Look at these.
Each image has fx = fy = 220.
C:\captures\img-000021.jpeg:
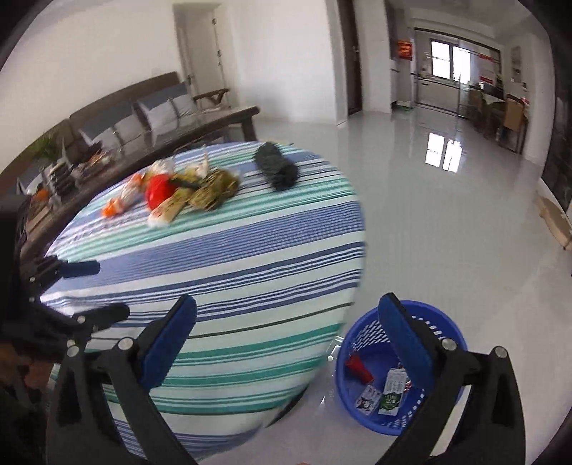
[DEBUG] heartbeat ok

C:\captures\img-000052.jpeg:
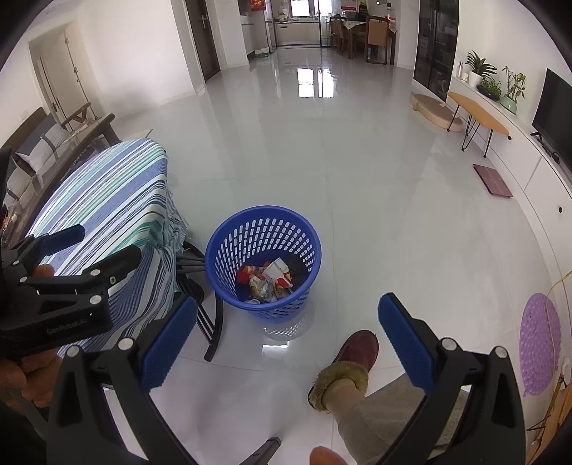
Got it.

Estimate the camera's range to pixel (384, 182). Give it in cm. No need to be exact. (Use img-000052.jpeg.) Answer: Approximately 93 centimeters
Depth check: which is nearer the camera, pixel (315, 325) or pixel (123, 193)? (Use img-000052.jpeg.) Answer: Pixel (123, 193)
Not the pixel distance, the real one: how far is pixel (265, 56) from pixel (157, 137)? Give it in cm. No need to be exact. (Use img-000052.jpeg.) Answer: Approximately 314 centimeters
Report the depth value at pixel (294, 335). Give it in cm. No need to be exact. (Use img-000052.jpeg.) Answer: Approximately 60 centimeters
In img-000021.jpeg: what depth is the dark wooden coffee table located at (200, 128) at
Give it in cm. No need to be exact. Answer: Approximately 69 centimeters
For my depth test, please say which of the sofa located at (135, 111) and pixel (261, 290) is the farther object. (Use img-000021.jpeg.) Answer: The sofa located at (135, 111)
